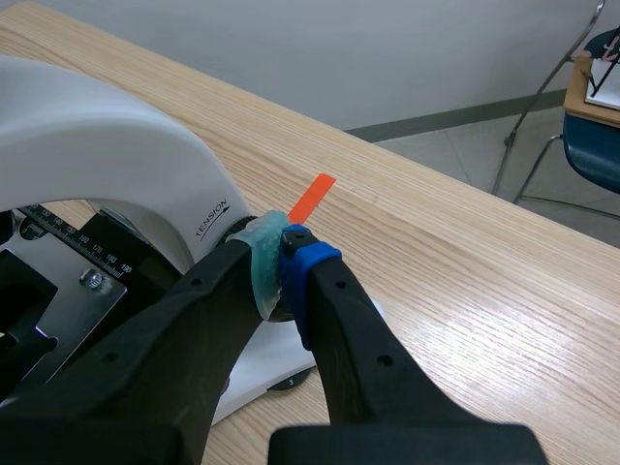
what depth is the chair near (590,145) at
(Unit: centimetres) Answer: 80.7 cm
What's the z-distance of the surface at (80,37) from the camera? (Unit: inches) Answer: 23.0 in
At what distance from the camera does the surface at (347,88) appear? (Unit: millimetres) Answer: 1153 mm
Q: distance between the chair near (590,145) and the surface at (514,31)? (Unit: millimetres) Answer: 524 mm
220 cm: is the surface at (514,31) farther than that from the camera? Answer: no
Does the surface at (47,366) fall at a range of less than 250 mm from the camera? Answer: yes
